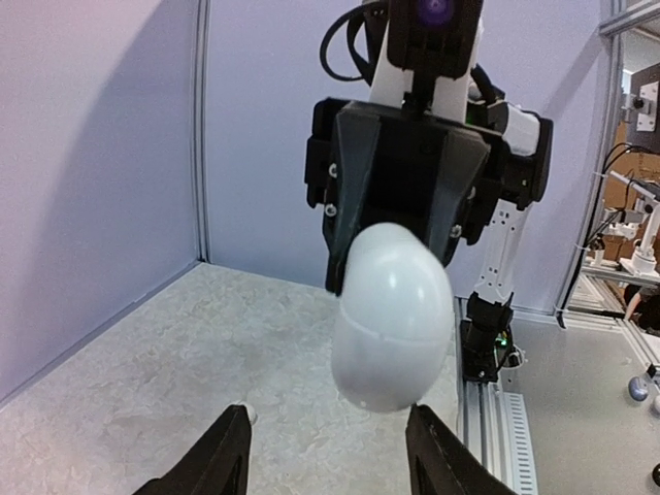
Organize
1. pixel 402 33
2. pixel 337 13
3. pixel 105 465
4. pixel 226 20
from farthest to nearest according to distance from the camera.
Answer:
pixel 226 20
pixel 337 13
pixel 105 465
pixel 402 33

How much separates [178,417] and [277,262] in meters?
0.56

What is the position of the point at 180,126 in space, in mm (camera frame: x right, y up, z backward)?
(-386, 309, -840)

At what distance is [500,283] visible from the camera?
551 millimetres

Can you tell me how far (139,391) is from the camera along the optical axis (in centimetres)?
49.9

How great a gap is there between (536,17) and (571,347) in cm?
75.5

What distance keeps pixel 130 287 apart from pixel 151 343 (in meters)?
0.20

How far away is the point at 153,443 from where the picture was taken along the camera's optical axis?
0.41m

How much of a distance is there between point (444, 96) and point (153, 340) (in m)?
0.68

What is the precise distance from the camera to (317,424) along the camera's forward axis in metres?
0.48

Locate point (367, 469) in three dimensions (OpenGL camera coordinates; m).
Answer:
(0.055, -0.309, -0.410)

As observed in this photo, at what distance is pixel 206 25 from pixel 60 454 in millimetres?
1006

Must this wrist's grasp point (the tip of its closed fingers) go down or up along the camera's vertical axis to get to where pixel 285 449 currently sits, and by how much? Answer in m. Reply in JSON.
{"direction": "down", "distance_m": 0.239}

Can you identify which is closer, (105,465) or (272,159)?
(105,465)

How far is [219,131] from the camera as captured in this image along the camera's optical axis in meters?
0.89

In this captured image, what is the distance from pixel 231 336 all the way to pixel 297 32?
709 millimetres

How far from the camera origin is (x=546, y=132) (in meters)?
0.41

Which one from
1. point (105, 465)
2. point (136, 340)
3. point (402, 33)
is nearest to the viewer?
point (402, 33)

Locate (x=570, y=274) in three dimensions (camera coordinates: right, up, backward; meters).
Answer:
(0.608, -0.079, -0.730)

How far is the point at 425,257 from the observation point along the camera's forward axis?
7.6 centimetres

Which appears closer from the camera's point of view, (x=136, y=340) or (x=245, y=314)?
(x=136, y=340)

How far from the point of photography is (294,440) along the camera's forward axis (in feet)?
1.49

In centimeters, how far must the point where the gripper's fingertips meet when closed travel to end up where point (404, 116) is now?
13.5

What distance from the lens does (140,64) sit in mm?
644

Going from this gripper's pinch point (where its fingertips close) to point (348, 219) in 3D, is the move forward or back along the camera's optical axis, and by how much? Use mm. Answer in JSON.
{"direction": "forward", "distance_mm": 31}

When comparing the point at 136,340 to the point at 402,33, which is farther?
the point at 136,340

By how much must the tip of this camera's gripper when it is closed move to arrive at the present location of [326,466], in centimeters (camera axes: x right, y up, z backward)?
(-0.1, -25.2, -32.0)
